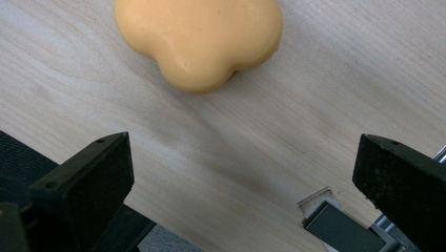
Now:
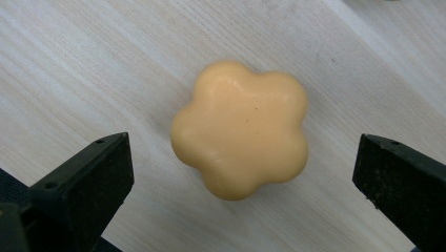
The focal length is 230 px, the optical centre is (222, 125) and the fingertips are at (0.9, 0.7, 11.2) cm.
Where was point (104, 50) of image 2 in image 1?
out of view
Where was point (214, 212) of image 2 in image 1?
[195, 135]
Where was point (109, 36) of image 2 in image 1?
out of view
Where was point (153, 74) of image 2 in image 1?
out of view
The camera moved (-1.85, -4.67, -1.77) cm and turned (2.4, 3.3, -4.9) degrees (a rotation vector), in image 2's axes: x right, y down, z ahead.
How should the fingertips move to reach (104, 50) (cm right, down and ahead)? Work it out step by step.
Same point in image 1: out of view, so can't triangulate
Depth ≈ 12.6 cm
Right of the camera = (x - centre x) × depth / focal length = (104 - 222) × 12.6 / 230 = -6.5 cm
Down from the camera = (y - centre y) × depth / focal length = (50 - 125) × 12.6 / 230 = -4.1 cm
Offset = (right, down, depth) - fingertips = (-6.5, -4.1, 12.6) - (0.9, 0.7, 11.2) = (-7.4, -4.8, 1.4) cm
If I closed now, would that point be between the fingertips? no
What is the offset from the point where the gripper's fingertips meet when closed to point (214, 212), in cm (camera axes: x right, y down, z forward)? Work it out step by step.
Same point in image 1: (195, 135)
Lens distortion: small
With the camera's turn undone = (195, 135) rotated by (-2.4, -3.3, 4.9) degrees = (180, 142)
Shift in y = 142 - 212 = -70 px
Pixels from centre = 142 - 125 = 17 px
Depth = (focal length × move down - pixels from centre × move ahead) / shift = (230 × (-4.67) - 17 × (-1.77)) / (-70) = (-1074.1 - (-30.09)) / (-70) = -1044.01 / (-70) = 14.9 cm
Right of the camera = (x - centre x) × depth / focal length = (214 - 222) × 14.9 / 230 = -0.5 cm
Down from the camera = (y - centre y) × depth / focal length = (212 - 125) × 14.9 / 230 = 5.6 cm
Offset = (right, down, depth) - fingertips = (-0.5, 5.6, 14.9) - (0.9, 0.7, 11.2) = (-1.4, 4.9, 3.7) cm
If I closed now, would that point be between the fingertips? no
